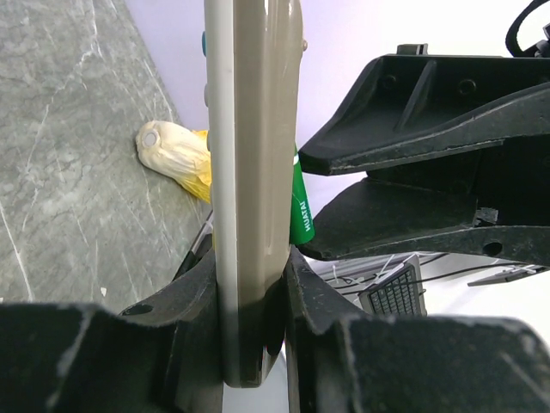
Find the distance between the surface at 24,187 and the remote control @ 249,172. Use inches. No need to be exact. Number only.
12
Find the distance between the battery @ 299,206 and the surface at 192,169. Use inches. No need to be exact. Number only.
18
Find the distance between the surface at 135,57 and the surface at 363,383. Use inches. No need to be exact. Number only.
26
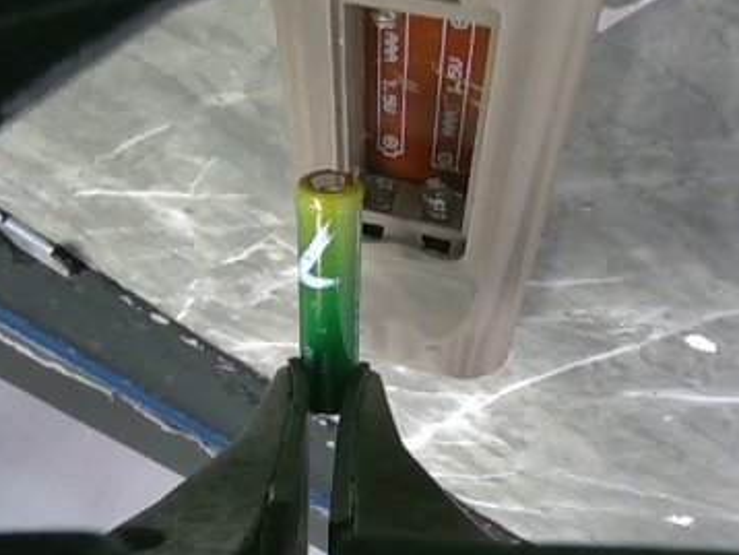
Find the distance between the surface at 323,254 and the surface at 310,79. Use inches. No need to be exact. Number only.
1
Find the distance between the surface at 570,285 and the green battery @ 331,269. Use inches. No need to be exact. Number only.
3
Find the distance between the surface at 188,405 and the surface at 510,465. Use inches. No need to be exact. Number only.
5
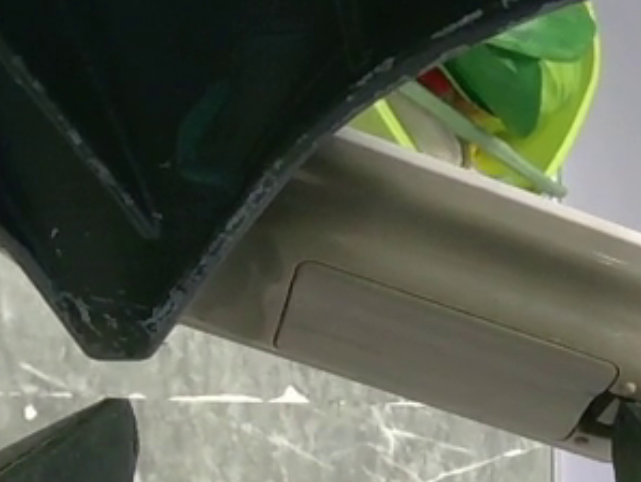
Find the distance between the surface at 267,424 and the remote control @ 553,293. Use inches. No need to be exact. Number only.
15
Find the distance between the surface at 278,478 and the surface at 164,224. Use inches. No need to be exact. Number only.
16
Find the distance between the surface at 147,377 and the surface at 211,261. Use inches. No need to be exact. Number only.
13
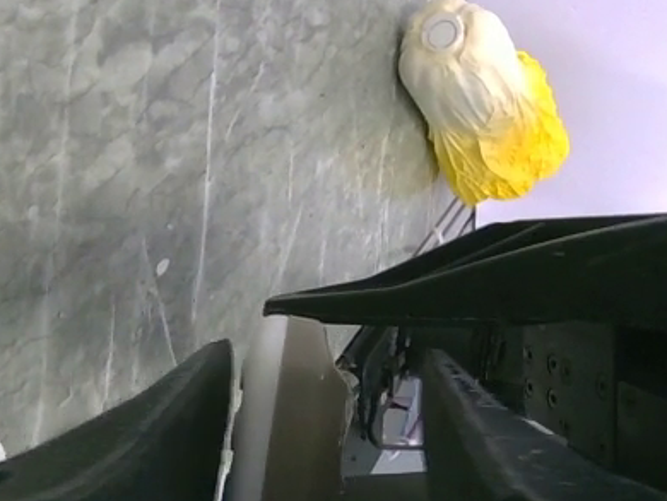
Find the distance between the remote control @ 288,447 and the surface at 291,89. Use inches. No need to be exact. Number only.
10
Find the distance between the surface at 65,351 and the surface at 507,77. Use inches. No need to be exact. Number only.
15
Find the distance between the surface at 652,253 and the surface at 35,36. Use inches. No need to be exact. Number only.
7
